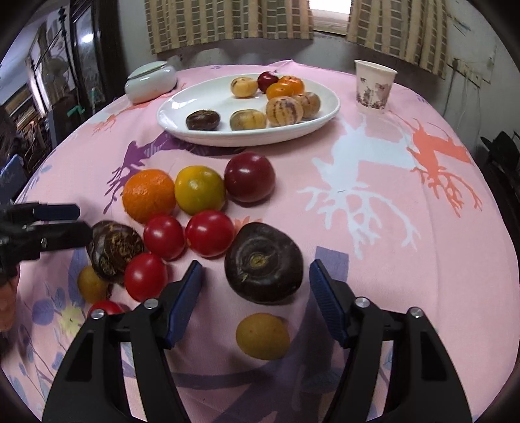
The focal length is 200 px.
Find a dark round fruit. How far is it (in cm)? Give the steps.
Position in the image: (262, 262)
Opposite edges: (231, 246), (299, 286)
Size in the image = √((299 − 231)² + (286 − 246)²) = 79 px
Physical size ≈ 4.5 cm
Distance from the camera = focal length × physical size ÷ size in the image = 200 × 4.5 ÷ 79 = 11.4 cm
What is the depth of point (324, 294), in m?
0.091
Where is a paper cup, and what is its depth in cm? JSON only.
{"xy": [374, 78], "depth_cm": 21.2}
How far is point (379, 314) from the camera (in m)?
0.063
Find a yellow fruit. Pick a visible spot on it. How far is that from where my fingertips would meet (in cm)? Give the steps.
Where the fingertips would meet: at (259, 267), depth ≈ 12.9 cm
Yellow fruit: at (199, 187), depth ≈ 13.1 cm
Ahead = object depth − fingertip depth = 13.1 − 12.9 = 0.2 cm
Right of the fingertips ≈ -4.1 cm
Down from the fingertips ≈ -5.4 cm
Distance = √(ahead² + right² + down²) = √(0.2² + (-4.1)² + (-5.4)²) = 6.8 cm
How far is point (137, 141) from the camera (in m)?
0.225
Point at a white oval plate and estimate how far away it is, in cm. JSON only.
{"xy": [212, 94], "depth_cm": 30.5}
